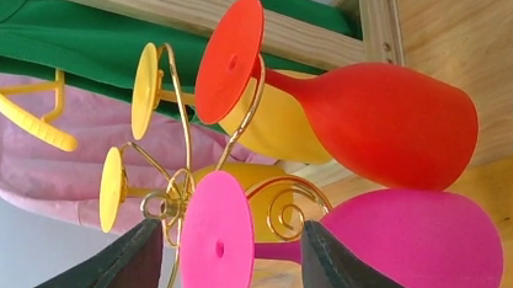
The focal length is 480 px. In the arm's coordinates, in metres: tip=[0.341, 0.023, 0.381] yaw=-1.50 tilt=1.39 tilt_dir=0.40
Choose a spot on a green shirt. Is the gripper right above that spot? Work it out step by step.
Green shirt: pixel (23, 32)
Where the gripper would land: right of the picture
Error right in the picture ≈ -0.245 m
Error up in the picture ≈ 0.202 m
Picture right, in the arm's axes = (cos(yaw), sin(yaw)) = (cos(-1.50), sin(-1.50)) = (0.071, -0.997)
Picture up, in the arm's axes = (-sin(yaw), cos(yaw)) = (0.997, 0.071)
Move = error right × picture right + error up × picture up = -0.245 × (0.071, -0.997) + 0.202 × (0.997, 0.071) = (0.184, 0.259) m
Goal = tip + move = (0.341, 0.023) + (0.184, 0.259) = (0.525, 0.282) m
Length of the move = √(0.184² + 0.259²) = 0.318 m
Lined up (within 0.02 m)? 0.318 ≥ 0.02, so no
